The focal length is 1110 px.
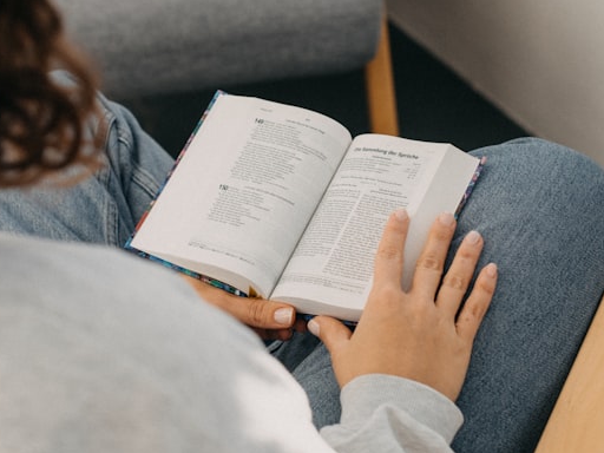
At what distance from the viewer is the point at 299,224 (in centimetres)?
104

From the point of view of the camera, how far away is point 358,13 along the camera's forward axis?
157 cm

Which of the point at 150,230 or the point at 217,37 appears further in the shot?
the point at 217,37

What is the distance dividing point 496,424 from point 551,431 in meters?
0.06

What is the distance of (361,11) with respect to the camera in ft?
5.15

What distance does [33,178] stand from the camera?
0.52m

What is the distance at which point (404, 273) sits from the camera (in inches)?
37.8

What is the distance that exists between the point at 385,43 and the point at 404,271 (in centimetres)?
80

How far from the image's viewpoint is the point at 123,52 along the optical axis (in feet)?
5.02

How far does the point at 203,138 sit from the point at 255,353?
563 millimetres

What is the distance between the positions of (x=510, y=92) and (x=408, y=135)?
0.59 ft

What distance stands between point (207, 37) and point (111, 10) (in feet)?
0.45

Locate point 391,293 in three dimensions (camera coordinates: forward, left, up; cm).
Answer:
(91, -7, -5)

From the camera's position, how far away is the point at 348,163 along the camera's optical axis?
1066 mm

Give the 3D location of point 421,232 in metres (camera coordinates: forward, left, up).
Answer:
(0.97, -0.10, -0.01)

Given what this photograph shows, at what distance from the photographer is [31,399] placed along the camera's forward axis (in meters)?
0.47

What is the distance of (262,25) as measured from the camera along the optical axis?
5.08 feet

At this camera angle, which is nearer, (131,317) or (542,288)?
(131,317)

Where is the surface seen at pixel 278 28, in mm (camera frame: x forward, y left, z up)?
(1555, 32, 278)

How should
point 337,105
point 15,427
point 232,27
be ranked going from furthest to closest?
point 337,105
point 232,27
point 15,427

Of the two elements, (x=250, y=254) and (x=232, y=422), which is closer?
(x=232, y=422)

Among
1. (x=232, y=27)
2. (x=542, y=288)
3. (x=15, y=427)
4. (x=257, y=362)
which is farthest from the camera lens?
(x=232, y=27)

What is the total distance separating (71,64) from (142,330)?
0.12 meters
